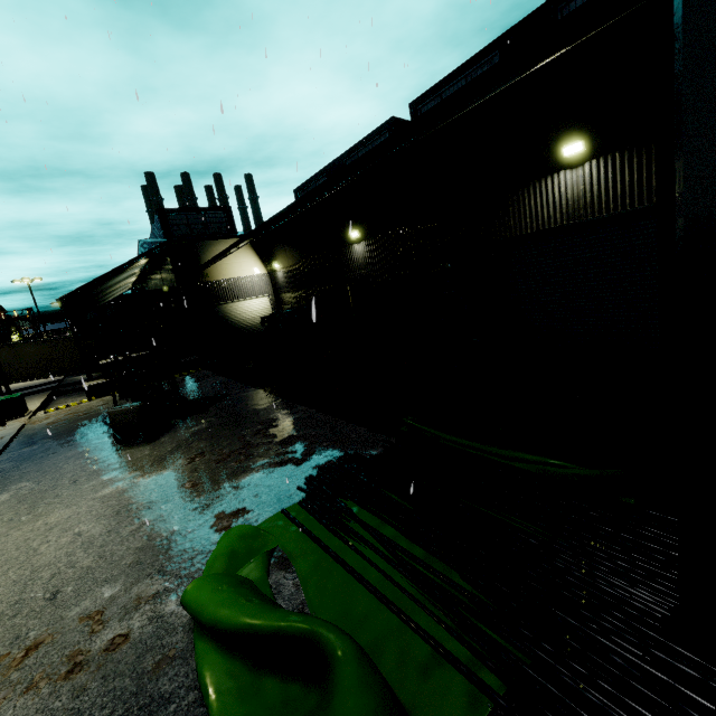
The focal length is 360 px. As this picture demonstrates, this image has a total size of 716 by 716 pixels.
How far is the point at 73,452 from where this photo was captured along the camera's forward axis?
36.3ft

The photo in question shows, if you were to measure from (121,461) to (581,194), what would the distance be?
13.9m

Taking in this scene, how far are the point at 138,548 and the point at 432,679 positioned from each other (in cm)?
489

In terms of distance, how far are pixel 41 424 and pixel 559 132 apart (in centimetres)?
2198

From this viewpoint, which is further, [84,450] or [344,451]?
[84,450]

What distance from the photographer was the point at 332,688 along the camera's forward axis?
274cm

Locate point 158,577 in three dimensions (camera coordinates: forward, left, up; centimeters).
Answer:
(493, 275, -303)

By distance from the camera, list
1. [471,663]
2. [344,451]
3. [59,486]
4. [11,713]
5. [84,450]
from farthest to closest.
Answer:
1. [84,450]
2. [59,486]
3. [344,451]
4. [11,713]
5. [471,663]

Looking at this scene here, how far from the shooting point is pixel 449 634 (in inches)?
130

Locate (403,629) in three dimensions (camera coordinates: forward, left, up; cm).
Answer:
(348, -44, -264)

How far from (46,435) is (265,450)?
36.3 ft

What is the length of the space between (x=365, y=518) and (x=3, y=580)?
570 cm

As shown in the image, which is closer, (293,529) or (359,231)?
(293,529)

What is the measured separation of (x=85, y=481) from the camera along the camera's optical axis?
28.4 ft

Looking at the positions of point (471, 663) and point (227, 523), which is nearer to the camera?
point (471, 663)

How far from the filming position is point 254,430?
9.98m

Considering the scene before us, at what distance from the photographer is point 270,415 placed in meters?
11.0

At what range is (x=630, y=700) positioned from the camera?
2.50 metres

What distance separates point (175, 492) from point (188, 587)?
3.66 metres

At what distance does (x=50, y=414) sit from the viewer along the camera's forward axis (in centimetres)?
1758

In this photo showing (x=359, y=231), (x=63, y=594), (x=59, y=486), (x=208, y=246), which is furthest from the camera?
(x=208, y=246)

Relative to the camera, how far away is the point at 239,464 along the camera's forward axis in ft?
26.1

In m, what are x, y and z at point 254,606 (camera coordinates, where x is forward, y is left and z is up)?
(3.54, 1.02, -2.46)
